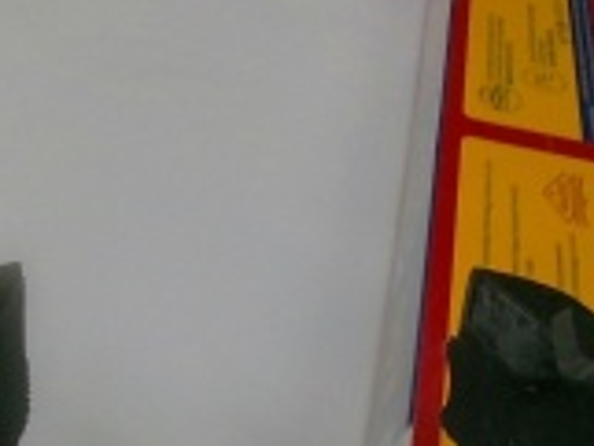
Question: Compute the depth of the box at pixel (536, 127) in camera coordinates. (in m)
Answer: 0.240 m

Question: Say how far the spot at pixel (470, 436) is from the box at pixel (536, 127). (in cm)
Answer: 15.5 cm

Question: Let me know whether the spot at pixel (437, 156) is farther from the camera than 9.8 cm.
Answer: yes

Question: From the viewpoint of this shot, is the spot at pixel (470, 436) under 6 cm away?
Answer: no

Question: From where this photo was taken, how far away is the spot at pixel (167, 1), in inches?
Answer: 15.2 in

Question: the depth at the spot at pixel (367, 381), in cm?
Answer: 23.5 cm

